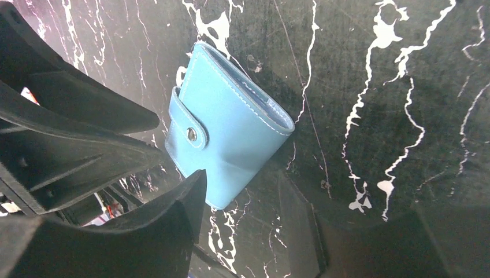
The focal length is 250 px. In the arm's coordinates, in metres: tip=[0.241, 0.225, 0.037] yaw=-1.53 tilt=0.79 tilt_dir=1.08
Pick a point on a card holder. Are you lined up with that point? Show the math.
Card holder: pixel (231, 127)
Spot straight below the gripper: (252, 166)
Error right in the picture ≈ -0.012 m
Error up in the picture ≈ 0.026 m
Picture right, in the arm's axes = (cos(yaw), sin(yaw)) = (cos(-1.53), sin(-1.53)) = (0.041, -0.999)
Picture up, in the arm's axes = (-sin(yaw), cos(yaw)) = (0.999, 0.041)
Move = error right · picture right + error up · picture up = -0.012 · (0.041, -0.999) + 0.026 · (0.999, 0.041) = (0.025, 0.013) m
Target = tip + move = (0.241, 0.225) + (0.025, 0.013) = (0.266, 0.238) m
Length of the move = √(0.025² + 0.013²) = 0.028 m
Lined up (within 0.02 m)? 0.028 ≥ 0.02, so no
